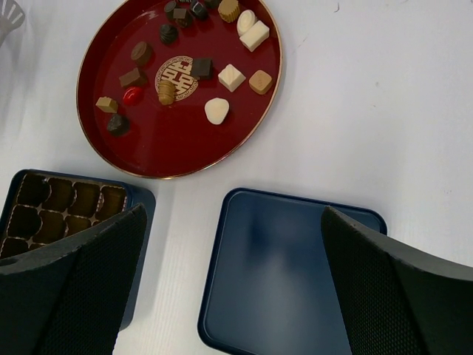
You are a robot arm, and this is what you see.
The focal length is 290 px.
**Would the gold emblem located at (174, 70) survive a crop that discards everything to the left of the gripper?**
No

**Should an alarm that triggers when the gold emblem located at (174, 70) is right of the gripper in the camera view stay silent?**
Yes

